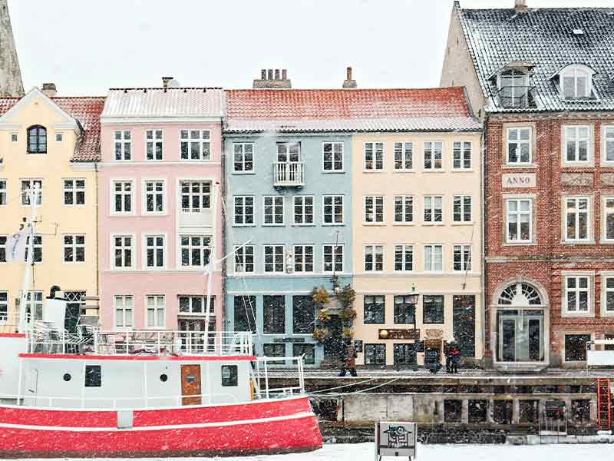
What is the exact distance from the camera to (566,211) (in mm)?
49005

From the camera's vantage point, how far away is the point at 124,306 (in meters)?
49.3

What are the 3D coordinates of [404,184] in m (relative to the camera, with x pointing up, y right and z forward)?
(1.85, 3.94, 49.70)

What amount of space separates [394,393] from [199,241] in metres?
12.3

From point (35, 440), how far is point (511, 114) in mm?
23453

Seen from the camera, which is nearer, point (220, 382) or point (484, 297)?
point (220, 382)

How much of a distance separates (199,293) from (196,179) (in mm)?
4643

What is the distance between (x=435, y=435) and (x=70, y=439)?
38.8 ft

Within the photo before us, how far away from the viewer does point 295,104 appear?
51700 millimetres

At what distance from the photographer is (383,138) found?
4974 cm

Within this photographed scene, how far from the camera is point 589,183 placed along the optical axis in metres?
49.1

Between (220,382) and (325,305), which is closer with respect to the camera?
(220,382)

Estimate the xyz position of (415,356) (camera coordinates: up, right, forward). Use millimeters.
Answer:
(-4984, 4287, 48379)

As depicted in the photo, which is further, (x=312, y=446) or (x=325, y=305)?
(x=325, y=305)

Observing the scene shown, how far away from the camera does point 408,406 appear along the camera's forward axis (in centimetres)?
4092

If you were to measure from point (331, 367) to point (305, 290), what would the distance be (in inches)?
140

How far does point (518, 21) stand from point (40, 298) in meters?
23.4

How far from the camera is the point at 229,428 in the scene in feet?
119

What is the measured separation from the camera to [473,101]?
168 ft

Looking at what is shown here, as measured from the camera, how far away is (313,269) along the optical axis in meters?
49.6

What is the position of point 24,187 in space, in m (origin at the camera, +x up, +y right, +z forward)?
(1.74, -11.35, 49.43)
